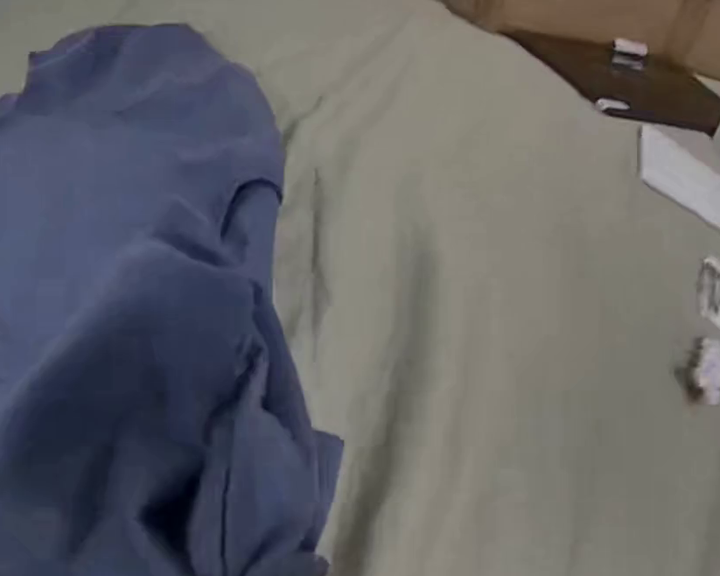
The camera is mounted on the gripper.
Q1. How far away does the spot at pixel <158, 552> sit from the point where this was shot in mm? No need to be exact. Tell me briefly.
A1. Maybe 121 millimetres.

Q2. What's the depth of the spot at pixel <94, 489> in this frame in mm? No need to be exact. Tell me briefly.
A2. Maybe 131 millimetres.

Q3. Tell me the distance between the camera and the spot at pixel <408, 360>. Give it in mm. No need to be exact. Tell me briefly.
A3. Close to 204 millimetres.

